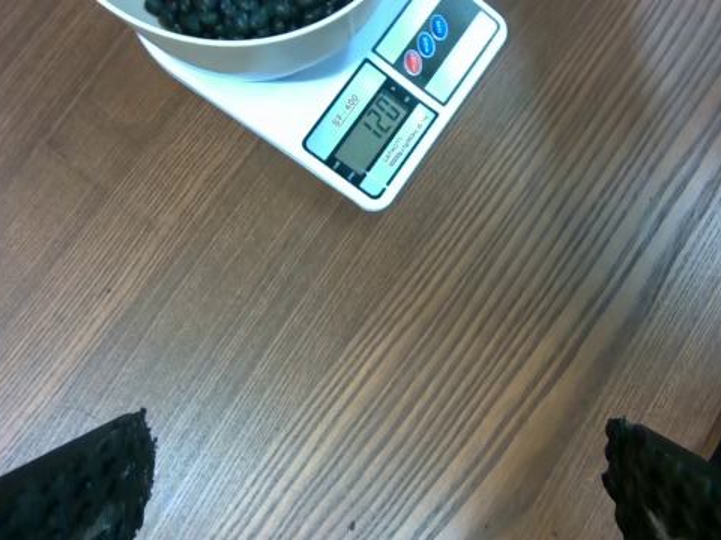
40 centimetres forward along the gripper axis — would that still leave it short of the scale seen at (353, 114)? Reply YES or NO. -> NO
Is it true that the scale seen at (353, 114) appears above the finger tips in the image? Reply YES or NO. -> YES
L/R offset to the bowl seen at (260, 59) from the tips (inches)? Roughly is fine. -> left: 2
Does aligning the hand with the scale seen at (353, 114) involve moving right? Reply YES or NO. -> NO
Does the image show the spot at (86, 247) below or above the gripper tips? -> above
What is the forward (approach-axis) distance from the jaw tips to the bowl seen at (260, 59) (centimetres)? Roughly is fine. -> 17
